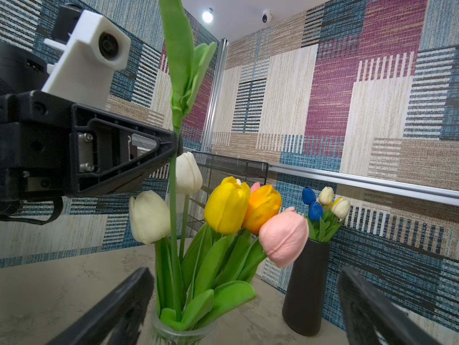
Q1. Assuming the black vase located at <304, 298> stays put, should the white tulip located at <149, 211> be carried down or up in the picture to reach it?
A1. Down.

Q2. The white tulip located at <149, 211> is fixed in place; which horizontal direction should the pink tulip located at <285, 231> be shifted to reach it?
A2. Left.

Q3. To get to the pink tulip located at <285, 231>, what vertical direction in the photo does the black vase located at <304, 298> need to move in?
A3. Up.

